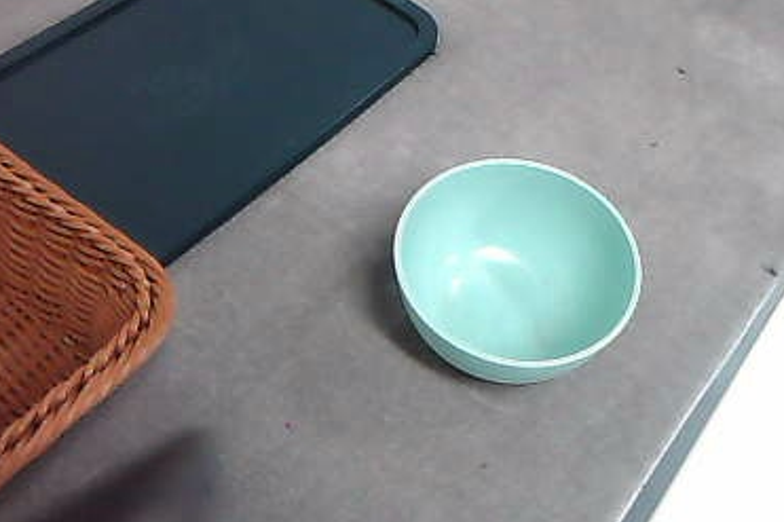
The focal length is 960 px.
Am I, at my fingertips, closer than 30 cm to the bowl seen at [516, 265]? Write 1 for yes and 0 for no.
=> 0
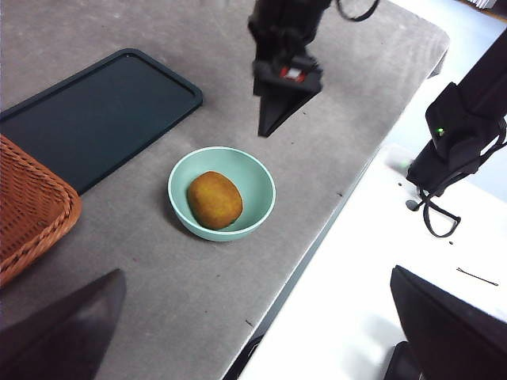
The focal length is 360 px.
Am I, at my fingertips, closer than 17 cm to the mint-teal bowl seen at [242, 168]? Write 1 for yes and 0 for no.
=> 0
